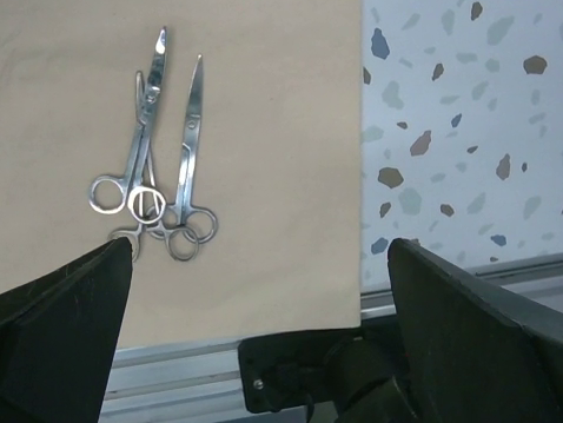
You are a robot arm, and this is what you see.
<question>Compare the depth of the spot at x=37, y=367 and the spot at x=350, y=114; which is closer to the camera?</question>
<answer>the spot at x=37, y=367</answer>
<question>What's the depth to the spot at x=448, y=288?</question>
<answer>0.103 meters</answer>
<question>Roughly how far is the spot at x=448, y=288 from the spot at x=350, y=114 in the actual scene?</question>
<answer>0.249 meters</answer>
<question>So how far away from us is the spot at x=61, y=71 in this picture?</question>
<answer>0.295 meters</answer>
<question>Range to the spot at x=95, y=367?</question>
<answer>0.116 meters</answer>
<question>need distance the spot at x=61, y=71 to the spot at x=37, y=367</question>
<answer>0.262 meters</answer>
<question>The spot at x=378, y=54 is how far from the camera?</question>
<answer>0.328 meters</answer>
